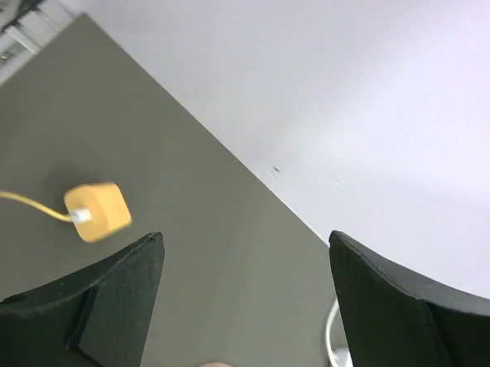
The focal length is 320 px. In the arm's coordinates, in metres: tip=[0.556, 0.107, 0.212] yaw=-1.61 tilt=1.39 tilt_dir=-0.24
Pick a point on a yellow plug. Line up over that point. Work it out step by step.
Yellow plug: pixel (96, 206)
Going straight down, the gripper lands at: (79, 284)
Gap right in the image ≈ -0.012 m (measured in the arm's xy plane; from this camera angle, the point appears right of the landing spot)
Gap up in the image ≈ 0.059 m
Image right, in the arm's axes = (cos(yaw), sin(yaw)) = (cos(-1.61), sin(-1.61)) = (-0.039, -0.999)
Image up, in the arm's axes = (-sin(yaw), cos(yaw)) = (0.999, -0.039)
Move = gap right * image right + gap up * image up = -0.012 * (-0.039, -0.999) + 0.059 * (0.999, -0.039) = (0.059, 0.010) m
Goal = tip + move = (0.556, 0.107) + (0.059, 0.010) = (0.615, 0.117) m
Length of the move = sqrt(0.059^2 + 0.010^2) = 0.060 m
Already lined up (within 0.02 m)? 0.060 >= 0.02, so no
